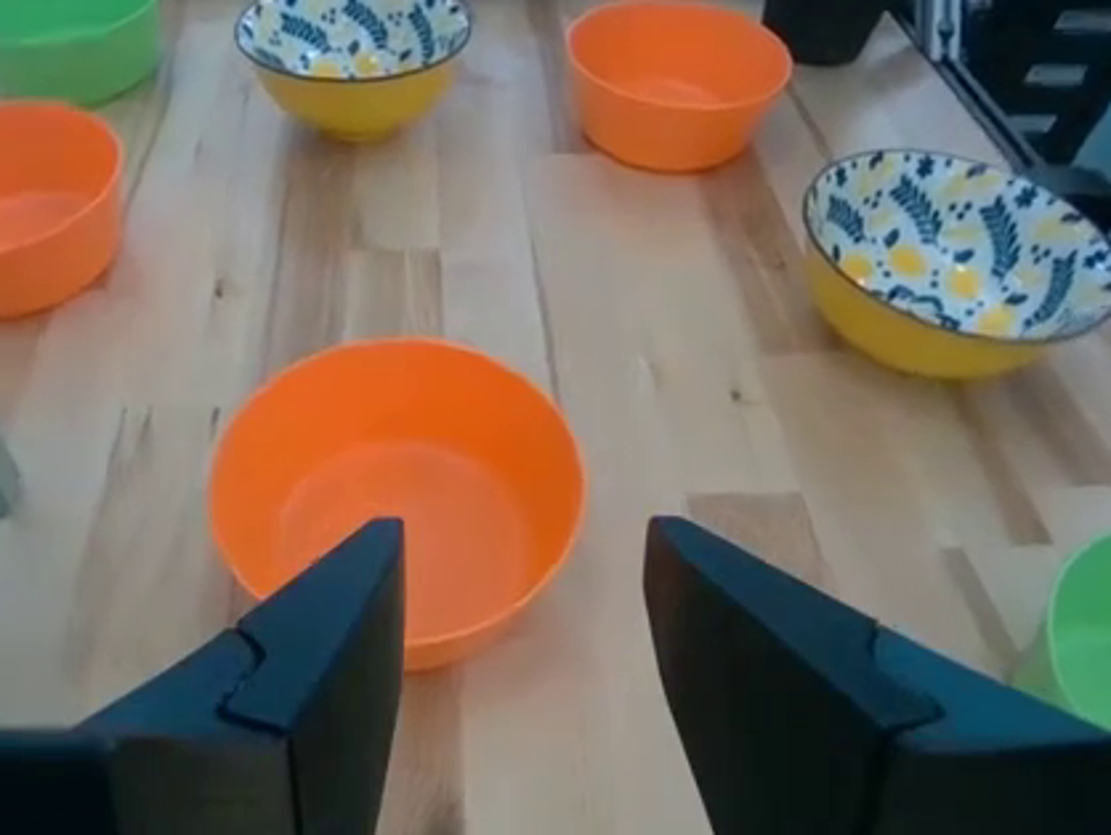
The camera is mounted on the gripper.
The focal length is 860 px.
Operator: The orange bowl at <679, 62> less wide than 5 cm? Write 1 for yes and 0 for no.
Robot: 0
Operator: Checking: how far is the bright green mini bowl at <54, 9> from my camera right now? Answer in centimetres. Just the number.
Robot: 52.8
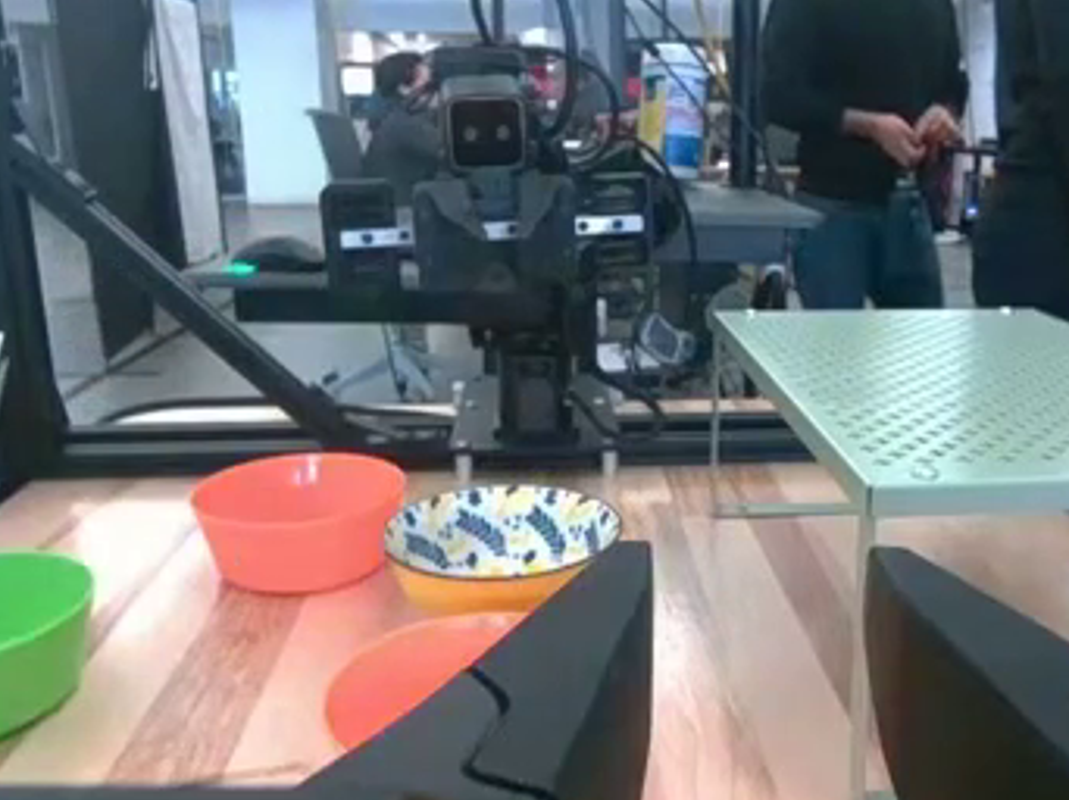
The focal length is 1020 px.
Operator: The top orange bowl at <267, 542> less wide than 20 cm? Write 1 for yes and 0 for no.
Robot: 1
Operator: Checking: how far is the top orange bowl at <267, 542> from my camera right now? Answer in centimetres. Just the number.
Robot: 53.4
